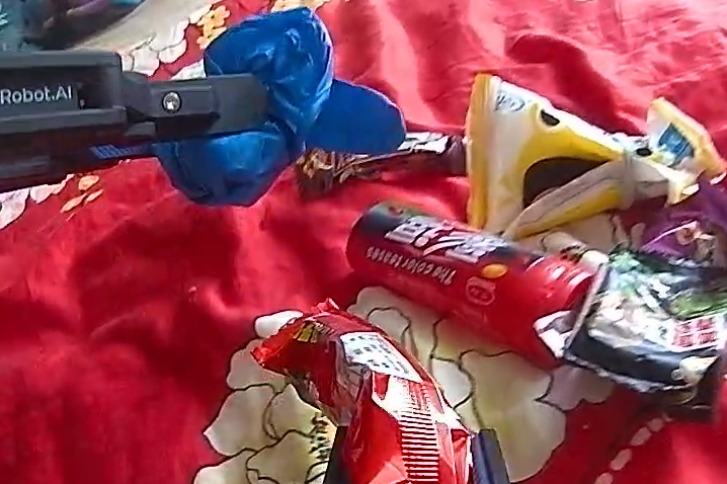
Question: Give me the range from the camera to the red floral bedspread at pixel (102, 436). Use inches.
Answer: 8.6in

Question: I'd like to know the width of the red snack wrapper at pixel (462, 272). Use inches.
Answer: 1.2in

